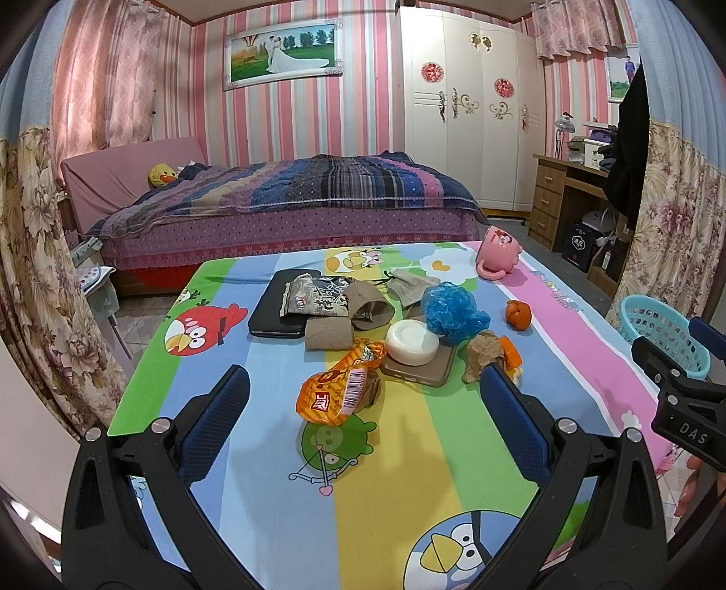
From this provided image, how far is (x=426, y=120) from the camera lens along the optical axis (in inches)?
83.78

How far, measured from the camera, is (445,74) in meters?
1.90

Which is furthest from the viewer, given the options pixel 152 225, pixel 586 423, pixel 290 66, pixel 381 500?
pixel 290 66

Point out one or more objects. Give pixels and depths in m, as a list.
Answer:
- orange snack wrapper (338, 390): 0.214 m

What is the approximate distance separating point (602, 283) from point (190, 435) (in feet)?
6.72

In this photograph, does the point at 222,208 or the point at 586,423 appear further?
the point at 222,208

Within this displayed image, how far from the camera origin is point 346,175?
1191 mm

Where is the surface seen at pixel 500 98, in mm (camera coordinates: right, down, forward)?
(1327, -1832, 1998)

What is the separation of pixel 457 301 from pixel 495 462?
0.549 ft

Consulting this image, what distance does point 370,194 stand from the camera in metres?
1.13

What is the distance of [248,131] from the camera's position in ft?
8.35

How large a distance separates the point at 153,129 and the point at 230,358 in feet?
9.07

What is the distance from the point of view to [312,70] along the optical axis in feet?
7.40

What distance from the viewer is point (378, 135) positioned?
2705mm

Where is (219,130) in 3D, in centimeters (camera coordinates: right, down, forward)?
(-160.5, -178.6, 248.3)

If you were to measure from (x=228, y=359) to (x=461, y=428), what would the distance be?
0.879ft

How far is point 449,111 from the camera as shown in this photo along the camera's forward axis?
208.1 centimetres

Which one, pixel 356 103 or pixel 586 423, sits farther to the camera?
pixel 356 103
